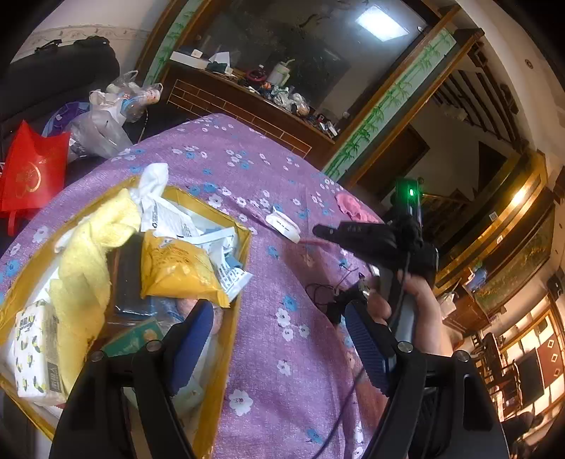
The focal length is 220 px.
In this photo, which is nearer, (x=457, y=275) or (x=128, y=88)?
(x=128, y=88)

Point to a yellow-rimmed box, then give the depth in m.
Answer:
[244, 247], 0.269 m

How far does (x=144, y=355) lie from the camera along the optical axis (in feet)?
0.208

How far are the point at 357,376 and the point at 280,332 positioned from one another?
0.476 ft

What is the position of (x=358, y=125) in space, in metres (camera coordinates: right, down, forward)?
(0.512, -0.752, 1.172)

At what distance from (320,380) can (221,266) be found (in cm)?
19.0

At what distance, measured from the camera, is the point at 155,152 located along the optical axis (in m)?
0.323

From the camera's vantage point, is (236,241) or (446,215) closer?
(236,241)

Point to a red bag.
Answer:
(32, 177)

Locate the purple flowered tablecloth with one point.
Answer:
(283, 170)

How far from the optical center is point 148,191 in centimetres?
22.5

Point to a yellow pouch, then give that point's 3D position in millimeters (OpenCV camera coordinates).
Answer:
(177, 265), at (-73, 16, 144)

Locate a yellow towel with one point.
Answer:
(88, 254)

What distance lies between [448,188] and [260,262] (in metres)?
5.384

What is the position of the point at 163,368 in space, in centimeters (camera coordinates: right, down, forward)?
(-4.3, 4.7, 6.3)

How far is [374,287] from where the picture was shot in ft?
0.732

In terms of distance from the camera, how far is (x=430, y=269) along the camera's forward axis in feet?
0.556

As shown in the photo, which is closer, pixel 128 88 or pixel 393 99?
pixel 128 88

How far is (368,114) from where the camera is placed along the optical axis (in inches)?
42.98

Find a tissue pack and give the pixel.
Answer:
[35,353]

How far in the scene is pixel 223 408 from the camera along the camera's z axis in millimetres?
153

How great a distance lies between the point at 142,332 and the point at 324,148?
138.1cm

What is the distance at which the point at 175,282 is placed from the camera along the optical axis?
0.474 feet
